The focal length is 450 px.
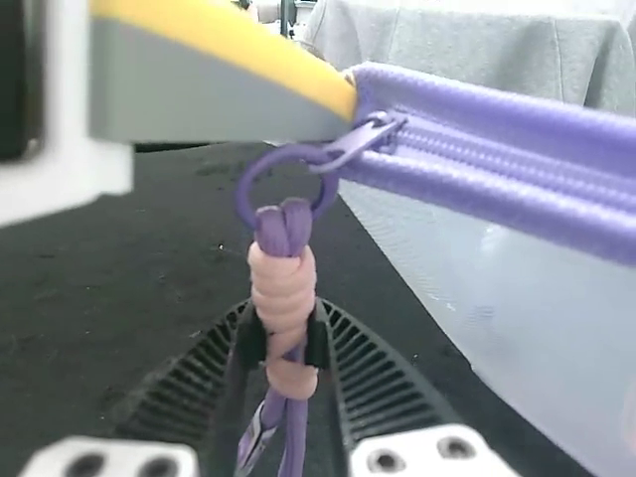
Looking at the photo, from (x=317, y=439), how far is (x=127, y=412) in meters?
0.176

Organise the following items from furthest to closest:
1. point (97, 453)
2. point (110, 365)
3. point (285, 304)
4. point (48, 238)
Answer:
point (48, 238)
point (110, 365)
point (285, 304)
point (97, 453)

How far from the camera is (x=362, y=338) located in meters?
0.112

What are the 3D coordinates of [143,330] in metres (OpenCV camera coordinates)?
(-0.110, 0.062, 0.296)

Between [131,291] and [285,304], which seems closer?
[285,304]

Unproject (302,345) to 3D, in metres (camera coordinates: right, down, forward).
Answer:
(-0.003, 0.031, 0.126)

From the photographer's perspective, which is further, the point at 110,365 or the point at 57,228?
the point at 57,228

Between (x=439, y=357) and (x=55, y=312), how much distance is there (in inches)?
10.20

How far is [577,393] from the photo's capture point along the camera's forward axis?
0.381 meters

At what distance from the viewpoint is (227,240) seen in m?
0.398

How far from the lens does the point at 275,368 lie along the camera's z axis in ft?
0.415

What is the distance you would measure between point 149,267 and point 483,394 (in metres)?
0.257

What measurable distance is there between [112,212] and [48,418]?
236mm

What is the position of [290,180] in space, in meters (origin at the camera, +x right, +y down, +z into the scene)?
(-0.025, -0.067, 0.545)

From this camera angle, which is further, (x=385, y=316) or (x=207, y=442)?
(x=385, y=316)

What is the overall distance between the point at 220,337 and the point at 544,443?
0.705ft

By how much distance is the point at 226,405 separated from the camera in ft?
0.295

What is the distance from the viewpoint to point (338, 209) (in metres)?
0.469

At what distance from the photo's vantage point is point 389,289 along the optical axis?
350mm

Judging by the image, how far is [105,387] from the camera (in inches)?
10.05

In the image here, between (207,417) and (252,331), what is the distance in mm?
35

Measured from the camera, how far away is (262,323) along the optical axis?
12.3 centimetres

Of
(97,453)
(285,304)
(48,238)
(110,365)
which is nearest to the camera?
(97,453)
